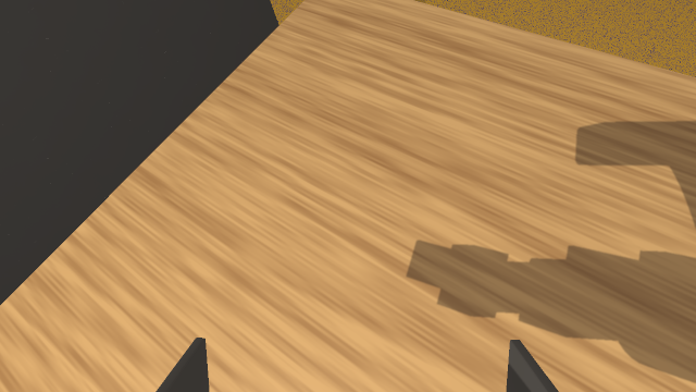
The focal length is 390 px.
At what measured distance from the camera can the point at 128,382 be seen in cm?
26.3

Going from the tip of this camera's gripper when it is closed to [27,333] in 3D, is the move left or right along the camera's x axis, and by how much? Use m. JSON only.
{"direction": "left", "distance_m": 0.241}

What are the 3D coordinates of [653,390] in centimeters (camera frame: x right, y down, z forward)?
(16.6, 10.6, 21.4)

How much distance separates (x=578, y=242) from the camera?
0.259 meters

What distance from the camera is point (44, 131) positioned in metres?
0.403

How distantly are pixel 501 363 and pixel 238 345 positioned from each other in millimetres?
167

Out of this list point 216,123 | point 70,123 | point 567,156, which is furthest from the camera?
point 70,123

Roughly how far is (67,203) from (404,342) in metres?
0.425

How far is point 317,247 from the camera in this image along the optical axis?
0.945 ft

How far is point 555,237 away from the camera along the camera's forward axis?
0.862 feet

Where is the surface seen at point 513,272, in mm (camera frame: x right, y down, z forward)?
(108, 50, 256)

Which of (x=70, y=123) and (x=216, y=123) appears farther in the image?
(x=70, y=123)

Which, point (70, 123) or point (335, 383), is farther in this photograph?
point (70, 123)

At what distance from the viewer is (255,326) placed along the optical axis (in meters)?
0.268

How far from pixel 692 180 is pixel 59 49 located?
0.542 metres

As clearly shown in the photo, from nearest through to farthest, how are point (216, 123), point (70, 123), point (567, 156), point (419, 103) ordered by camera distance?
point (567, 156) < point (419, 103) < point (216, 123) < point (70, 123)

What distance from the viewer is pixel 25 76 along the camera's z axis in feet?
1.214

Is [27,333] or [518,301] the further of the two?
[27,333]

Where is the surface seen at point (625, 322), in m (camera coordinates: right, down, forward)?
(0.164, 0.075, 0.232)

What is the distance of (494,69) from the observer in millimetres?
342

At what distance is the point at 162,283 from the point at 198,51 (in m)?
0.336

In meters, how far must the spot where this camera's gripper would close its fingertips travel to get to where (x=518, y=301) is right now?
0.164

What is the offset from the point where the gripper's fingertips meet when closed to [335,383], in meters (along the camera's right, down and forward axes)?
(-0.010, 0.062, 0.120)

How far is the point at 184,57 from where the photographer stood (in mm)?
496

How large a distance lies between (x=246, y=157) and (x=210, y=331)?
14.5 centimetres

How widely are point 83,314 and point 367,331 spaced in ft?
0.701

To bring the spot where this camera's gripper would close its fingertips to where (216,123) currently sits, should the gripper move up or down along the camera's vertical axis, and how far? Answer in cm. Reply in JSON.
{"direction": "up", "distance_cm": 12.0}
